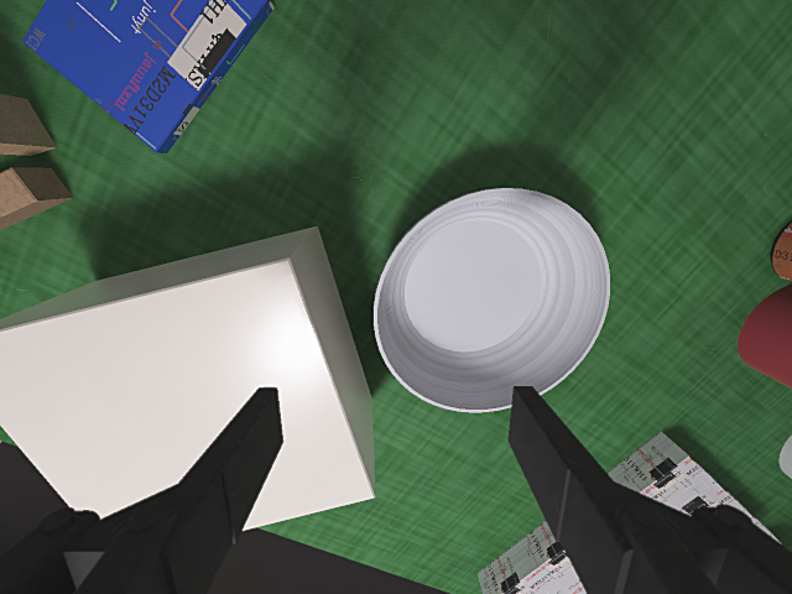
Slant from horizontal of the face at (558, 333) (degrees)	62
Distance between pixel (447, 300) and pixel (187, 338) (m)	0.154
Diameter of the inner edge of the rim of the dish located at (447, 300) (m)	0.135
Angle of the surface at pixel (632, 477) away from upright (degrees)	0
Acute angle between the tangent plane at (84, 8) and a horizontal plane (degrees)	0
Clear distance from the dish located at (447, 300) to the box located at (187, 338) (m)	0.020
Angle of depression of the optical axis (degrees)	69
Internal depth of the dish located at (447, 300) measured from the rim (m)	0.040
